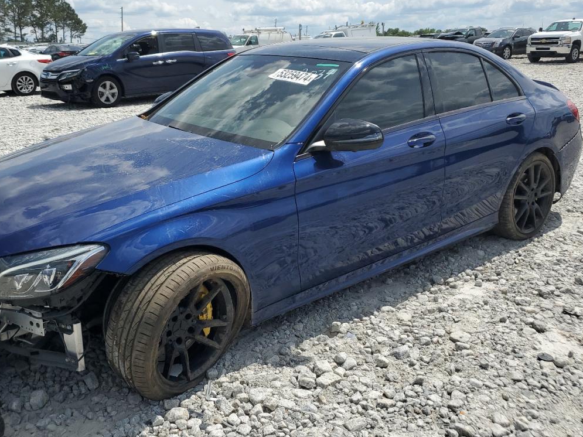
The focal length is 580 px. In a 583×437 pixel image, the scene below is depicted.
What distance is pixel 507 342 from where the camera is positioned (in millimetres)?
3383

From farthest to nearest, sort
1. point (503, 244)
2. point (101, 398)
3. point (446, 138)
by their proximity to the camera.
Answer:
1. point (503, 244)
2. point (446, 138)
3. point (101, 398)

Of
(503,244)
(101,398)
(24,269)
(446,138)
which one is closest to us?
(24,269)

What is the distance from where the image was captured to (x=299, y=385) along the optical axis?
299 cm

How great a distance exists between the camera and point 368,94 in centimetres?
351

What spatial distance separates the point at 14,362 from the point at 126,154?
4.21 ft

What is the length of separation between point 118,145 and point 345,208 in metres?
1.39

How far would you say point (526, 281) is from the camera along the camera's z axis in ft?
13.5

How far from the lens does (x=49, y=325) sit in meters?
2.51

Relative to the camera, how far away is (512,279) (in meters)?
4.15

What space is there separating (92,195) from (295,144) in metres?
1.10

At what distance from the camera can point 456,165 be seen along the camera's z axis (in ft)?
12.9

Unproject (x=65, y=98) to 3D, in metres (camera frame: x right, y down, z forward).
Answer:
(-4.80, -2.54, 11.93)

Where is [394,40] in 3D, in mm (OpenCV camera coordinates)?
(723, -1256, 4061)

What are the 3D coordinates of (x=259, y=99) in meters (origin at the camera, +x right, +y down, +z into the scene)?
(-0.20, -0.73, 3.51)

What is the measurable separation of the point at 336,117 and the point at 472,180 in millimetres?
1311

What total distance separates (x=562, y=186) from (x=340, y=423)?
321cm

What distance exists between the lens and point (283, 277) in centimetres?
314

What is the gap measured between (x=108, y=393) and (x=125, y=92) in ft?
34.5

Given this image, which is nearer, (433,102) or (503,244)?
(433,102)

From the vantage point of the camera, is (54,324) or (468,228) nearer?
(54,324)

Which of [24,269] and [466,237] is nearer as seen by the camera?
[24,269]

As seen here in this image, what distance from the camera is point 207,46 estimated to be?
13473 millimetres
